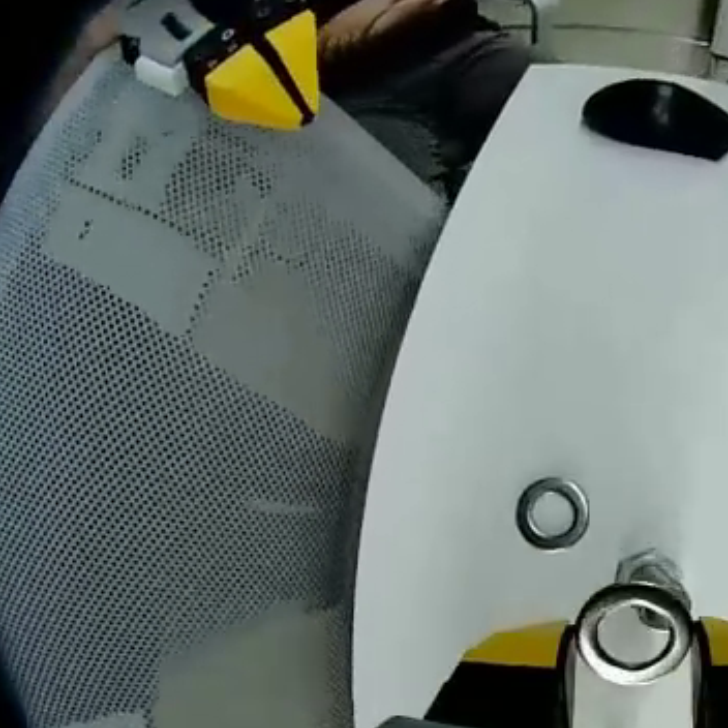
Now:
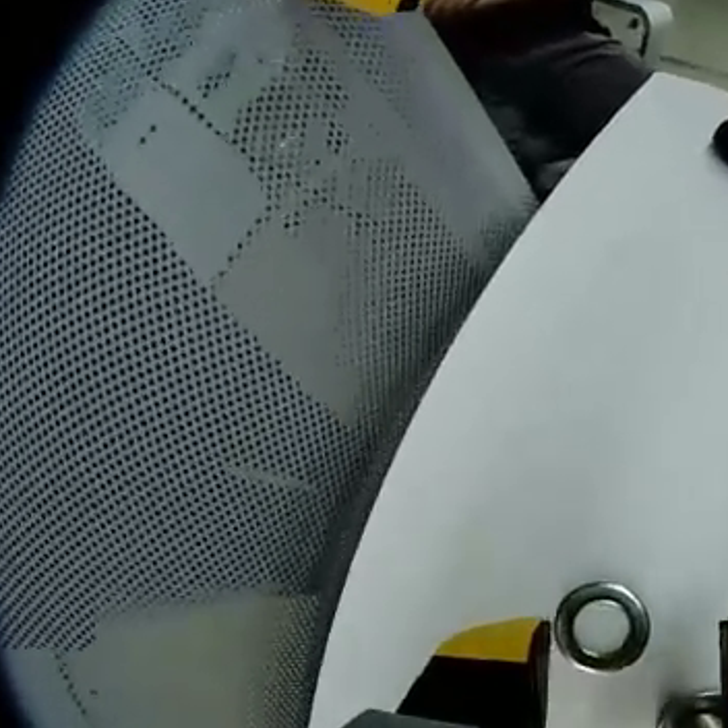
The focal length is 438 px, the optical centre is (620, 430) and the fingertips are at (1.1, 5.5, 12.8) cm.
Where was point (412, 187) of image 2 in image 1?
[336, 220]
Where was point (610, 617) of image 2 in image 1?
[558, 503]
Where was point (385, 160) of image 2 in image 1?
[307, 203]
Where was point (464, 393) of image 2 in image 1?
[419, 394]
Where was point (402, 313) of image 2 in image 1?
[358, 325]
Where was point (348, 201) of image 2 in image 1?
[284, 249]
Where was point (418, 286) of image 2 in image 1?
[366, 301]
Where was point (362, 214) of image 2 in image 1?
[300, 255]
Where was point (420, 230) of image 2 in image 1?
[354, 255]
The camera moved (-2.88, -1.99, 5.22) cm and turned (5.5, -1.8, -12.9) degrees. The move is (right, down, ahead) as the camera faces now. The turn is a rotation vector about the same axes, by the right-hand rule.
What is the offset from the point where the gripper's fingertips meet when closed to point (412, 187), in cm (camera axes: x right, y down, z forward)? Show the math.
Same point in image 1: (336, 220)
Lens distortion: too large to triangulate
Depth: about 15.5 cm
Right of the camera: about -9.2 cm
Down from the camera: about -10.7 cm
Offset = (right, down, depth) - fingertips = (-9.2, -10.7, 15.5) - (1.1, 5.5, 12.8) = (-10.3, -16.2, 2.7) cm
Between the fingers? no
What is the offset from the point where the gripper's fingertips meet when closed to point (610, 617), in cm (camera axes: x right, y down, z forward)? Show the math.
Same point in image 1: (558, 503)
Lens distortion: too large to triangulate
Depth: about 15.8 cm
Right of the camera: about -0.4 cm
Down from the camera: about 7.2 cm
Offset = (right, down, depth) - fingertips = (-0.4, 7.2, 15.8) - (1.1, 5.5, 12.8) = (-1.5, 1.7, 3.0) cm
Between the fingers? no
